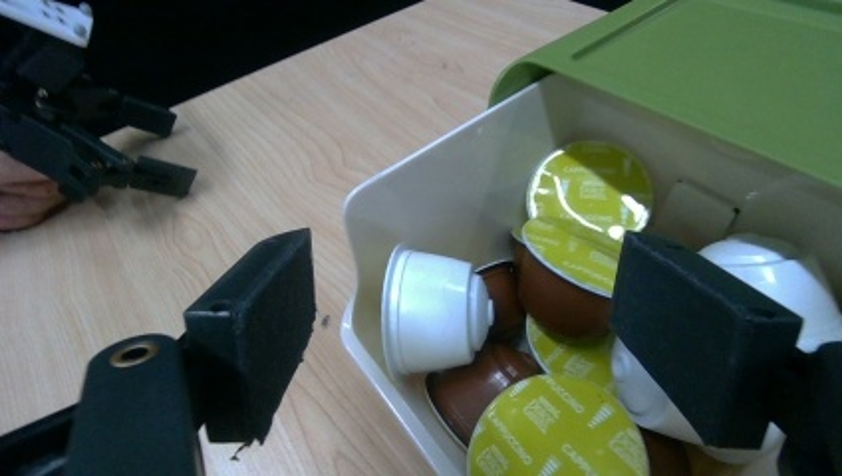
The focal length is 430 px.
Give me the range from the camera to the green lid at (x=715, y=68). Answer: Around 15.6 centimeters
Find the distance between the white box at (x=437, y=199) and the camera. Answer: Around 17.2 centimeters
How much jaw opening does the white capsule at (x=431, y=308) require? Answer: Around 4.2 centimeters
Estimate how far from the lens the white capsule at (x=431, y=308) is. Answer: Around 15.4 centimeters
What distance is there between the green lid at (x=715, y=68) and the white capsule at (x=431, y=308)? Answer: Around 13.6 centimeters
